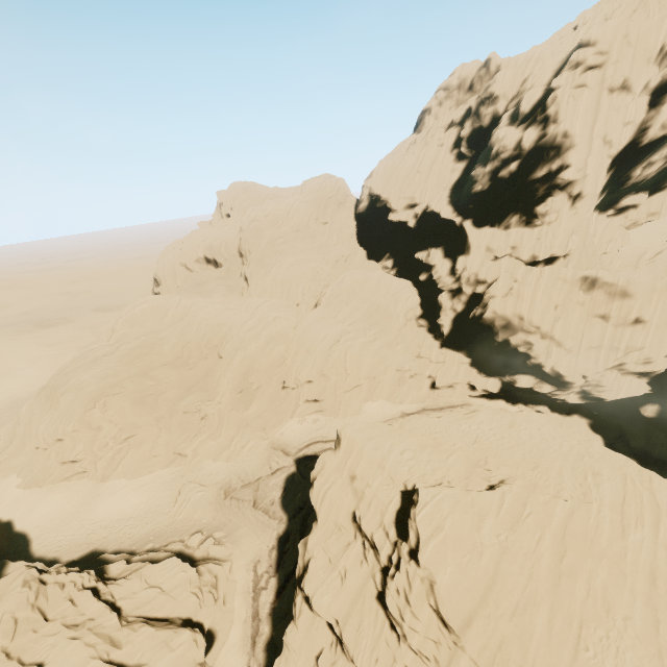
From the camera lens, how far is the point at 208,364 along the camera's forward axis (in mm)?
41781

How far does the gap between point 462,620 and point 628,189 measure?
4765 centimetres

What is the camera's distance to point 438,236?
4722 centimetres

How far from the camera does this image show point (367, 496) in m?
20.2

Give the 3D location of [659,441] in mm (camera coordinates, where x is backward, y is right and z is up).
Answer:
(-35938, 35095, -11624)

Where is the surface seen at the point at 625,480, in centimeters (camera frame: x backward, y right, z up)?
(-2122, 1860, -938)

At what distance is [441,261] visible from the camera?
147 feet

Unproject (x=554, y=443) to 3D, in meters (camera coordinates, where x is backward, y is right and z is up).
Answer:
(-26.00, 17.27, -8.57)

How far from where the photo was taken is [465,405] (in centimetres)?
4219

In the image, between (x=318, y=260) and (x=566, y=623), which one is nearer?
(x=566, y=623)

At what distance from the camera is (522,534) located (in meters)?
16.6

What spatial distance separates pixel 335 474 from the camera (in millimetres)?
22656

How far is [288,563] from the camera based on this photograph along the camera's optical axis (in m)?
26.8

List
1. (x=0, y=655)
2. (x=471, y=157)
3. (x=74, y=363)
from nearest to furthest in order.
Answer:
1. (x=0, y=655)
2. (x=74, y=363)
3. (x=471, y=157)

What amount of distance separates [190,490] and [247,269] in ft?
104

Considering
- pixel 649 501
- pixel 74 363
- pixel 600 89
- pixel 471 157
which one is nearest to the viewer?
pixel 649 501

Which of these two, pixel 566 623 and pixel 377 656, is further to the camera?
pixel 377 656

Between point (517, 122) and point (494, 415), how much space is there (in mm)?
30473

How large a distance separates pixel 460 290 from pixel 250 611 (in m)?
37.2

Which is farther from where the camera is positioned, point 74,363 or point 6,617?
point 74,363

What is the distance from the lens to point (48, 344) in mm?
62688

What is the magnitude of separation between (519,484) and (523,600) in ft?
21.0

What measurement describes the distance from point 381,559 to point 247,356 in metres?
27.6
